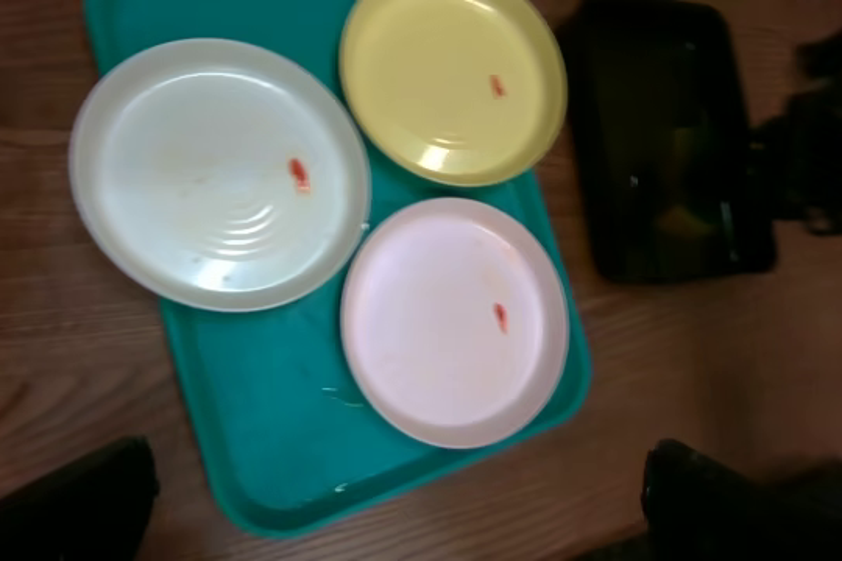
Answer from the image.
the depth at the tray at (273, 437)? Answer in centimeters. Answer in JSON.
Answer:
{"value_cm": 33.9}
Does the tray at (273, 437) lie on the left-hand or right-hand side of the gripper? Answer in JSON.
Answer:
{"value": "left"}
